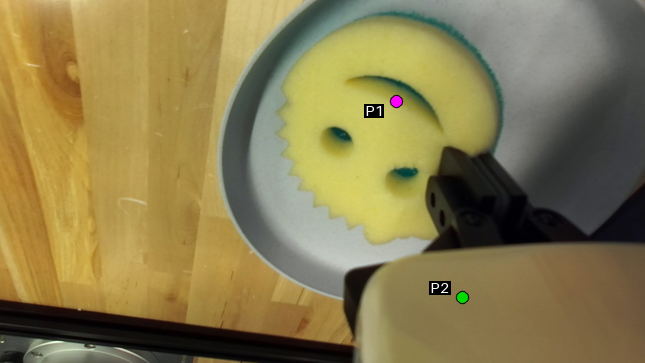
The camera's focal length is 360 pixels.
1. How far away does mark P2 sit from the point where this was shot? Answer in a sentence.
Mark P2 lies at roughly 68 mm from the camera.
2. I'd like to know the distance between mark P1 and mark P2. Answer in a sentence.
Measured point to point, mark P1 and mark P2 are 90 mm apart.
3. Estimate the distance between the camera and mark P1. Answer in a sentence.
As far as I can tell, mark P1 is 140 mm from the camera.
